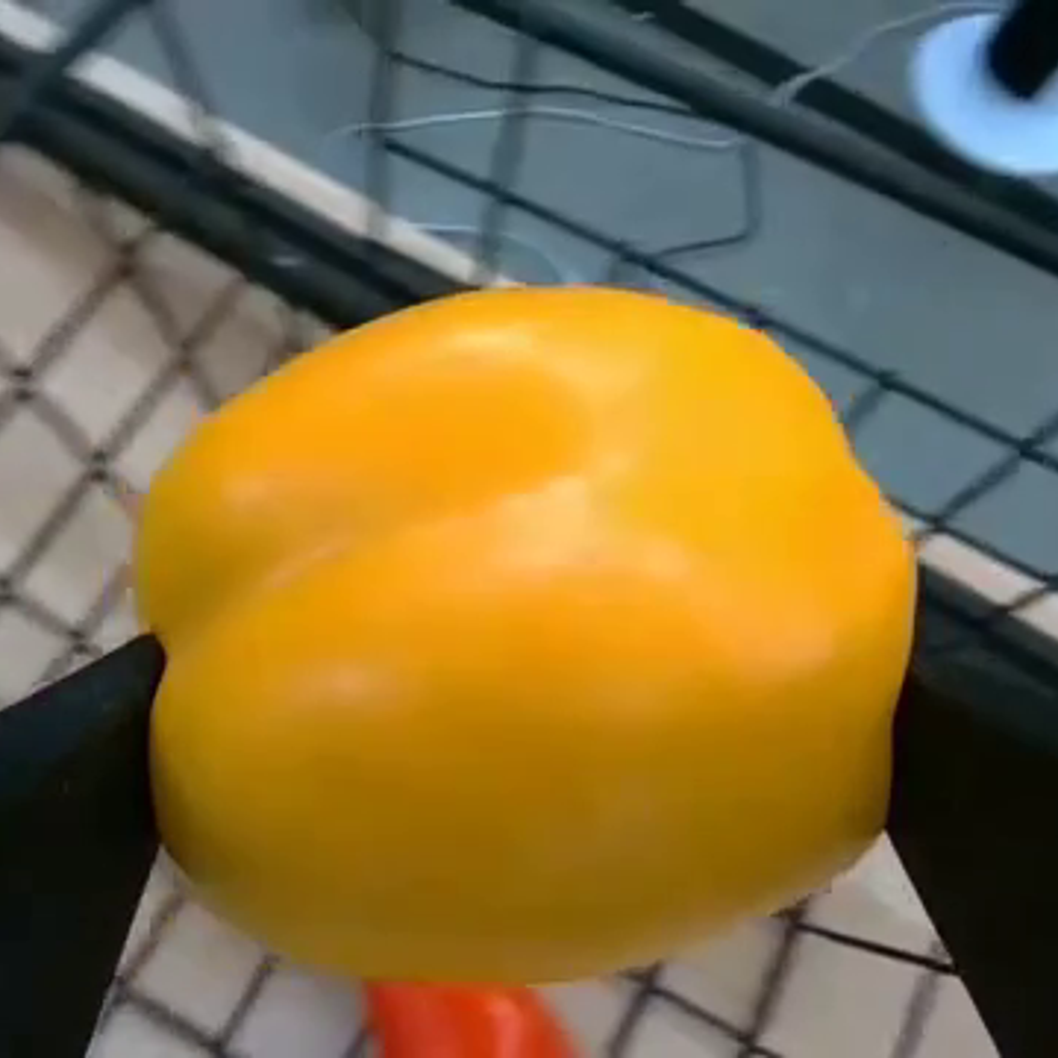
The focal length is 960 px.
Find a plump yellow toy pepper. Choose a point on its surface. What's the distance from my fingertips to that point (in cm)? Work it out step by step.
Where the fingertips would meet: at (547, 686), depth: about 10.9 cm
Plump yellow toy pepper: at (524, 556), depth: about 8.4 cm
Ahead = object depth - fingertip depth = 8.4 - 10.9 = -2.5 cm
Right of the fingertips: about -0.4 cm
Down from the fingertips: about -1.6 cm
Straight-line distance = sqrt(ahead^2 + right^2 + down^2) = sqrt((-2.5)^2 + (-0.4)^2 + (-1.6)^2) = 3.0 cm
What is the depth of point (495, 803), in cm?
8.2
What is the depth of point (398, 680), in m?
0.082
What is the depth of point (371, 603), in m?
0.084
